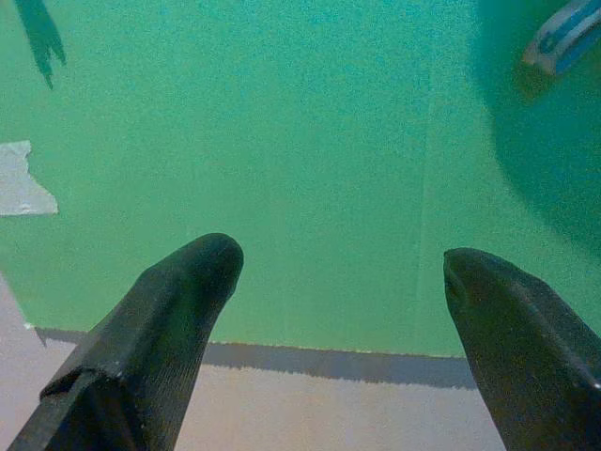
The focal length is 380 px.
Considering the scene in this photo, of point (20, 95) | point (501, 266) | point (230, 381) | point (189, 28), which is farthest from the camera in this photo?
point (230, 381)

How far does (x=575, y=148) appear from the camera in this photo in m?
0.181

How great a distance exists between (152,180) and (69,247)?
0.276 ft

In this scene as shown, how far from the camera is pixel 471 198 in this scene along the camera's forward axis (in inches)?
7.84

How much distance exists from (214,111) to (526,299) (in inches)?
6.61

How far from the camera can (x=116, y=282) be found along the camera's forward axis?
25.7 cm

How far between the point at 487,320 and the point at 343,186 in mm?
132

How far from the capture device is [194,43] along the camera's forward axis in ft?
0.597

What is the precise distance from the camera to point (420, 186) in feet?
0.656

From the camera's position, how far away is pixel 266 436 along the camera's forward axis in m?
0.324

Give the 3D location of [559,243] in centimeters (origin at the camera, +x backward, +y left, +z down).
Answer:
(-20.4, -13.7, 1.0)

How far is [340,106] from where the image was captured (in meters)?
0.187

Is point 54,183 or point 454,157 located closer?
point 454,157

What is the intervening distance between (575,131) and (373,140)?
0.305 ft

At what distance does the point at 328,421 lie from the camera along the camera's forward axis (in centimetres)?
30.5

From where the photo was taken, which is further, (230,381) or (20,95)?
(230,381)

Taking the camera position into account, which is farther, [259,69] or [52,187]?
[52,187]

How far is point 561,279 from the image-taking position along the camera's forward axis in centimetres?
21.3

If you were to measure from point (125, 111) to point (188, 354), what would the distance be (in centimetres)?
16.9

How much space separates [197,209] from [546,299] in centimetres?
18.7

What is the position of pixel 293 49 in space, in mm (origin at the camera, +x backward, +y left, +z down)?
(-178, 5, -82)

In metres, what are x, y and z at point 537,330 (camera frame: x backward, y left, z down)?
(-0.067, -0.041, 0.019)

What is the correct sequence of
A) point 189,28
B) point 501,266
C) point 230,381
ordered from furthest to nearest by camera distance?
1. point 230,381
2. point 189,28
3. point 501,266
